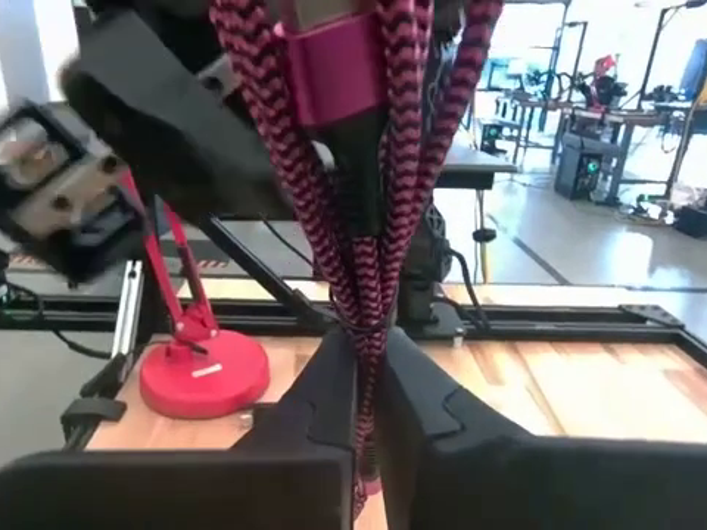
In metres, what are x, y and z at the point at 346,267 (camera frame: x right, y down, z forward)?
(-0.001, 0.000, 0.091)

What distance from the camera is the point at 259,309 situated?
0.680 m

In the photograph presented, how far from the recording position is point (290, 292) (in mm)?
634

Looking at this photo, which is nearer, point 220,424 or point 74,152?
point 74,152

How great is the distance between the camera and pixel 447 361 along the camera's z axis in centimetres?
61.9

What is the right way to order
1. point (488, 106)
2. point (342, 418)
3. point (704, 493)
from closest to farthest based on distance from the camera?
point (704, 493) → point (342, 418) → point (488, 106)

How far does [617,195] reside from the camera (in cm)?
466.3

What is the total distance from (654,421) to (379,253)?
22.63 inches

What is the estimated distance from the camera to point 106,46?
0.384 ft

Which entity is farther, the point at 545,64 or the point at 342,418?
the point at 545,64

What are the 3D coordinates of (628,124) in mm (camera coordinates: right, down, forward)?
(2489, -1281, 4569)

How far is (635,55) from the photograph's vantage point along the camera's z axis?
4732mm

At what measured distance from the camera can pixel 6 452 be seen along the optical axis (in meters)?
1.446

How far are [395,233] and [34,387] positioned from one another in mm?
2130

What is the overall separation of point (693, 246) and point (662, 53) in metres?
1.947

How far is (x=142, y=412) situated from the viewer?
488 mm

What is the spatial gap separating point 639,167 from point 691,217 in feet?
2.975

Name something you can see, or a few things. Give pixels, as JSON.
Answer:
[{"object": "pink braided cable", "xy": [352, 221]}]
